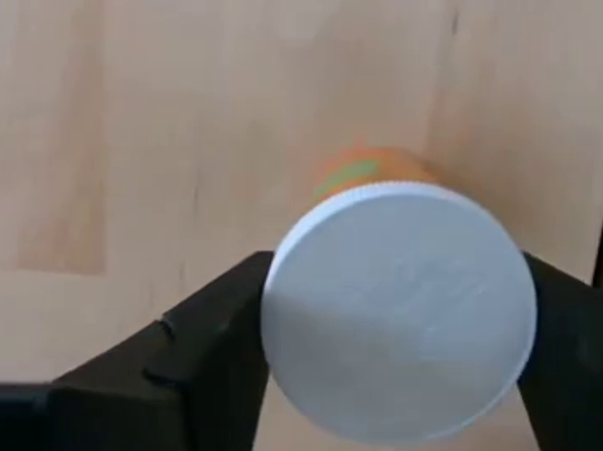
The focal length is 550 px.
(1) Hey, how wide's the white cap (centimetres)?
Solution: 4.3 centimeters
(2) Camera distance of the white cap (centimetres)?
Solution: 8.5 centimeters
